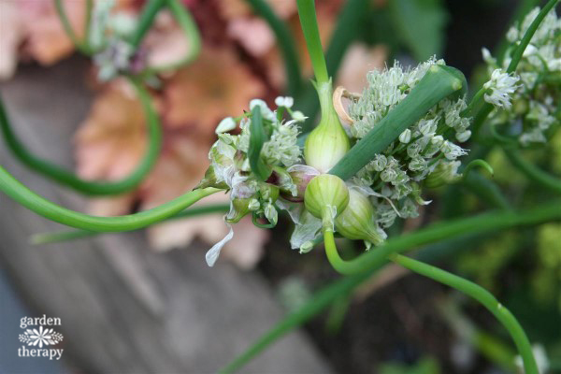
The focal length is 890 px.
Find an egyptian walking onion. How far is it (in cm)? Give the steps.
Location: (326, 150)
Opposite edges: (201, 187), (470, 133)
Apparent size = √((470 - 201)² + (187 - 133)²) = 274 px
Physical size ≈ 8.0 cm
Distance from the camera = focal length · physical size / apparent size = 890 · 8.0 / 274 = 26.0 cm
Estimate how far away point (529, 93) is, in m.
0.31
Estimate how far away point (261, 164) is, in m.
0.25
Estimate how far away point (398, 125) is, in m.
0.25
